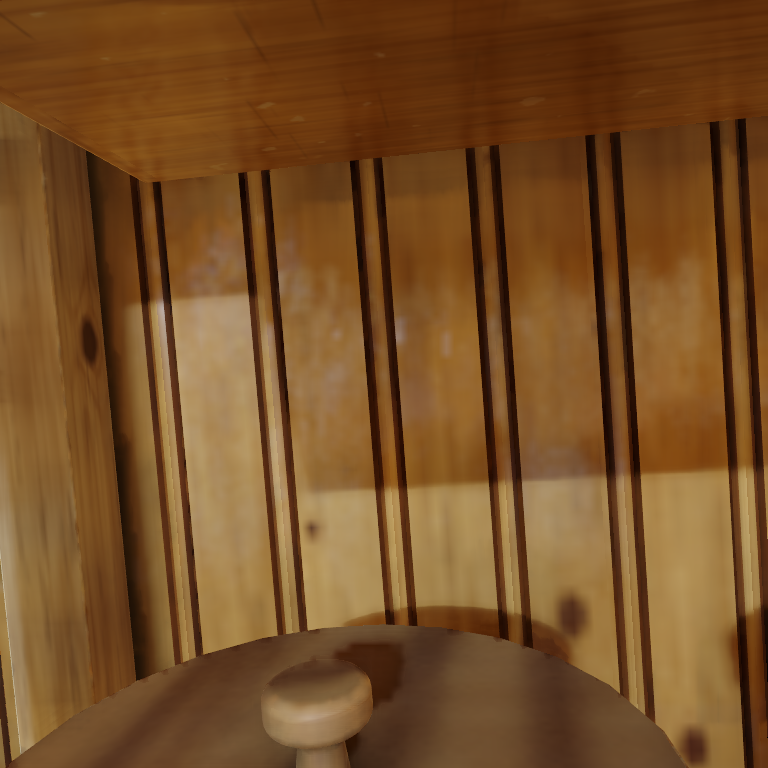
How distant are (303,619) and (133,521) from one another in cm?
15.9

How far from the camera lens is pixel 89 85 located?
0.219 meters

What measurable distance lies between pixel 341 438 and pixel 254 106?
0.301 metres

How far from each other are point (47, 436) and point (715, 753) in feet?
1.782

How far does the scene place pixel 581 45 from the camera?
218mm

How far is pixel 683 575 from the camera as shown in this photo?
48.9cm

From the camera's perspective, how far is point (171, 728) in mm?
206

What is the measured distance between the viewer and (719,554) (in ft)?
1.593

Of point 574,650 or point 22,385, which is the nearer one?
point 22,385

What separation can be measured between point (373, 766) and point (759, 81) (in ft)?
0.941

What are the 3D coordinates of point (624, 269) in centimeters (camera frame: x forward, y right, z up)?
(48.4, 17.9, 8.5)

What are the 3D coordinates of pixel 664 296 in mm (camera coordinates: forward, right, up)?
(480, 207, 65)

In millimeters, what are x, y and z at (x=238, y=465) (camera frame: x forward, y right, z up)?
(518, -116, -65)

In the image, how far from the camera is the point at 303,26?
19.2cm

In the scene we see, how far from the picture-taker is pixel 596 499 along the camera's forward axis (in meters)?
0.492

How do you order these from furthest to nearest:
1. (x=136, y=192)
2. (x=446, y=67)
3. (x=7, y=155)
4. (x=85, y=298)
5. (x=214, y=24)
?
(x=136, y=192), (x=85, y=298), (x=7, y=155), (x=446, y=67), (x=214, y=24)

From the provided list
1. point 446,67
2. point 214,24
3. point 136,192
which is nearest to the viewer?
point 214,24

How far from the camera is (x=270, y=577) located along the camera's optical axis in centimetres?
52.0

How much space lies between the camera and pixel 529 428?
494 mm

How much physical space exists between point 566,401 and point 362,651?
0.296 m

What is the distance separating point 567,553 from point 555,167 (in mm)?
291

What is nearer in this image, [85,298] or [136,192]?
[85,298]

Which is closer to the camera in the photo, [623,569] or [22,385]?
[22,385]
